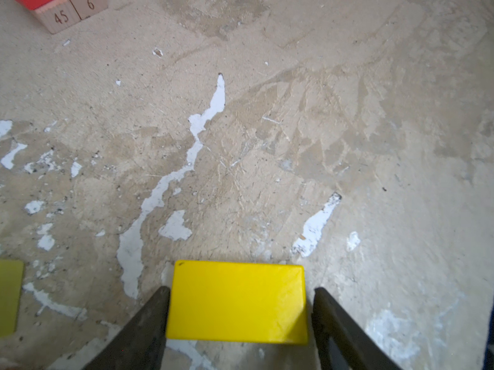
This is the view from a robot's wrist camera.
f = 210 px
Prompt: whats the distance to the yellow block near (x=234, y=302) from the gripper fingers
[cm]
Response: ~0.8 cm

